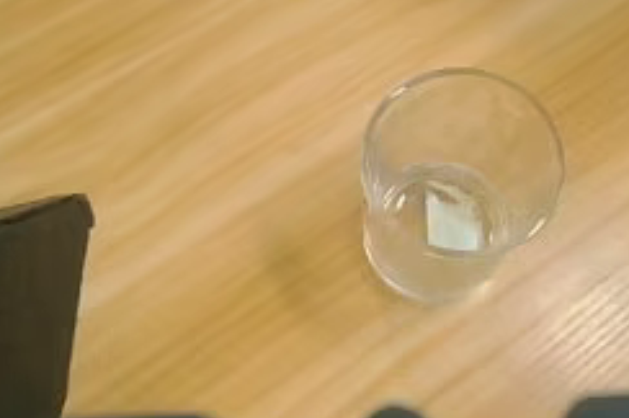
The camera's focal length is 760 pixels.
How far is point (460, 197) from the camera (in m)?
0.35
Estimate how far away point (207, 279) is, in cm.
33.2
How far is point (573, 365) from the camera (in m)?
0.33
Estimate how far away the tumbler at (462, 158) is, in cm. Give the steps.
Real span: about 9.4 cm
Edge pixels: (462, 70), (462, 295)
Span in the image = 295 - 70 = 225 px
Distance = focal length * real span / span in the image = 760 * 9.4 / 225 = 31.8 cm
